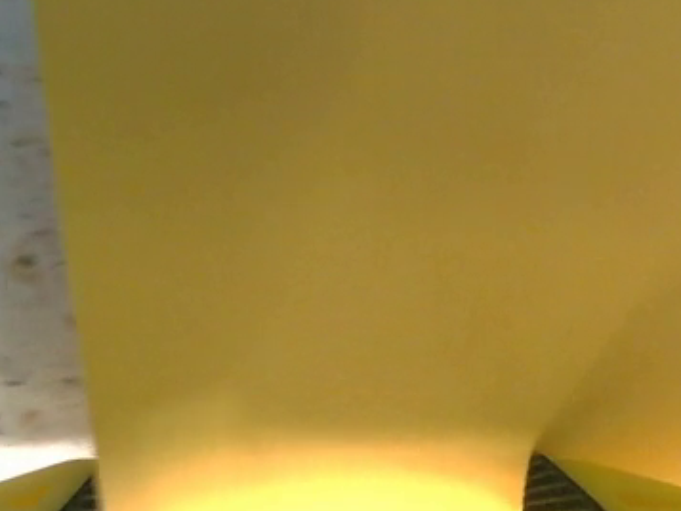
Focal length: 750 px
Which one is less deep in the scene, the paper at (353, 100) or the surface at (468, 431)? The paper at (353, 100).
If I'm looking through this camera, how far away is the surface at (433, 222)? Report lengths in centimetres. 9.5 centimetres.
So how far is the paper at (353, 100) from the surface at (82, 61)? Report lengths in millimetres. 30 millimetres.
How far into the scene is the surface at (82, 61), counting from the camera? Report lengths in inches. 3.1 inches.
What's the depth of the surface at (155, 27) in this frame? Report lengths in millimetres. 78 millimetres.
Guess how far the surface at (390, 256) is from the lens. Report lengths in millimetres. 96 millimetres.
